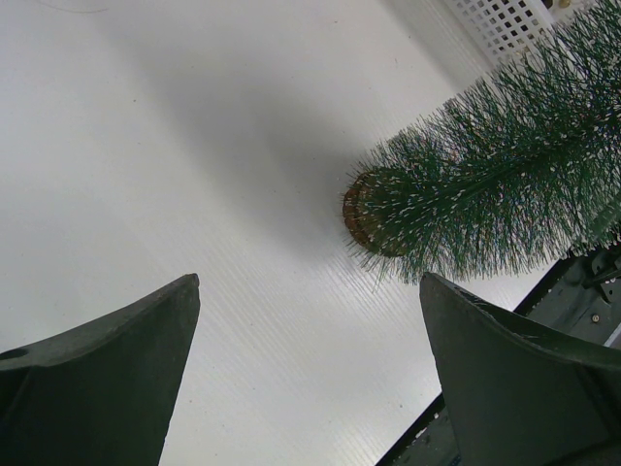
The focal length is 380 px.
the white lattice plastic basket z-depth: 14.3 inches
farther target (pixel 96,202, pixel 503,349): pixel 96,202
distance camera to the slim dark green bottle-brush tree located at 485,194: 8.7 inches
